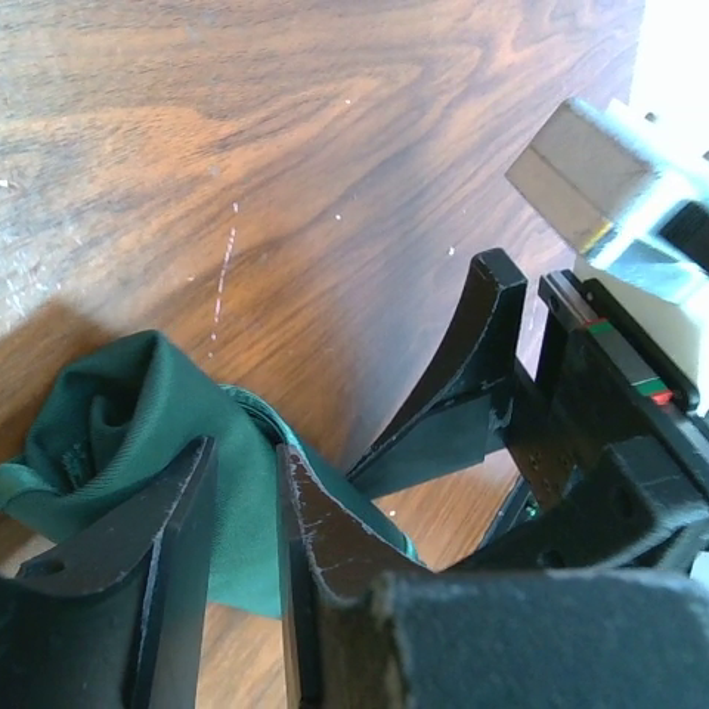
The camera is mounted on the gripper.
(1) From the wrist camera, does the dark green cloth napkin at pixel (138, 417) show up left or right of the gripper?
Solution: left
